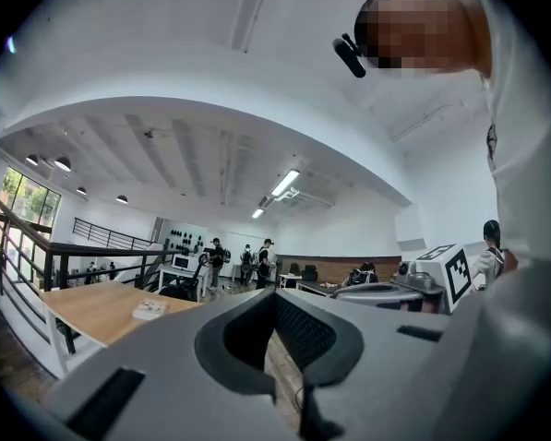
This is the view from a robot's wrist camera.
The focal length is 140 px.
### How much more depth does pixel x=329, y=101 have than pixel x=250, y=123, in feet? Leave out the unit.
1.1

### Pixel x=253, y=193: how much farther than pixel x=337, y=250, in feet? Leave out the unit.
5.8

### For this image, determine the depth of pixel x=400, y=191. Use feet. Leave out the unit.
4.5

